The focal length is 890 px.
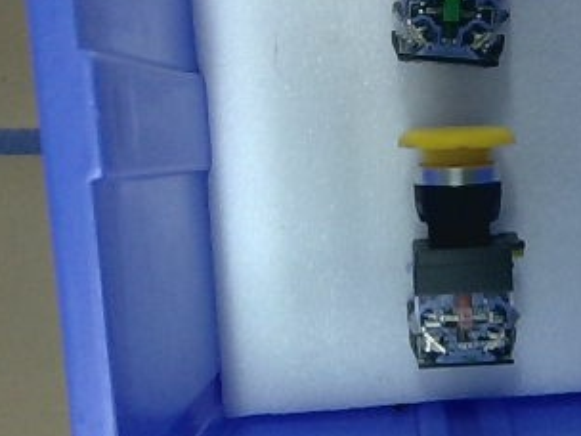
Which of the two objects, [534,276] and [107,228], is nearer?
[107,228]

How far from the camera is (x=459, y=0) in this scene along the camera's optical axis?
275mm

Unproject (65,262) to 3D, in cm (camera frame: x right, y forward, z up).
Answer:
(-5.3, 21.9, -1.1)

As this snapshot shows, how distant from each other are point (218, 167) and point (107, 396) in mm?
115

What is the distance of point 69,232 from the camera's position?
218mm

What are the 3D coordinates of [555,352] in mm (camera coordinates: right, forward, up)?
(94, 307, -48)

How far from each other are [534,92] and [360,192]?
2.74 inches

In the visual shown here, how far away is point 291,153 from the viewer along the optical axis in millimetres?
313

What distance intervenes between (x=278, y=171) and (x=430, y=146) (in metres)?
0.058

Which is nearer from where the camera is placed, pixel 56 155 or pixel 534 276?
pixel 56 155

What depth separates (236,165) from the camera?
1.035 feet

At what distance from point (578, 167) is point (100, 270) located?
0.557 ft

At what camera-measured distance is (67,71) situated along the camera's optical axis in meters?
0.216

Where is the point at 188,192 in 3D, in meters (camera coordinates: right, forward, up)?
(-0.032, 0.293, 0.008)

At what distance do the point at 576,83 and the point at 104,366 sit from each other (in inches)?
7.21

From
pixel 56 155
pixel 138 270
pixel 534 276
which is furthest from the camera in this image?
pixel 534 276

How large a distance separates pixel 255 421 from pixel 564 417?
110 mm

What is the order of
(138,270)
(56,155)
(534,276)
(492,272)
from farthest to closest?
1. (534,276)
2. (492,272)
3. (138,270)
4. (56,155)

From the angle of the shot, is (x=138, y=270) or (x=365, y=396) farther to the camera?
(x=365, y=396)

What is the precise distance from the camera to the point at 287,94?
0.311 meters

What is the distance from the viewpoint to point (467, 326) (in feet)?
0.929

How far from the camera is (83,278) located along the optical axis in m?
0.219

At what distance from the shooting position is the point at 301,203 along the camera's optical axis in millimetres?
314
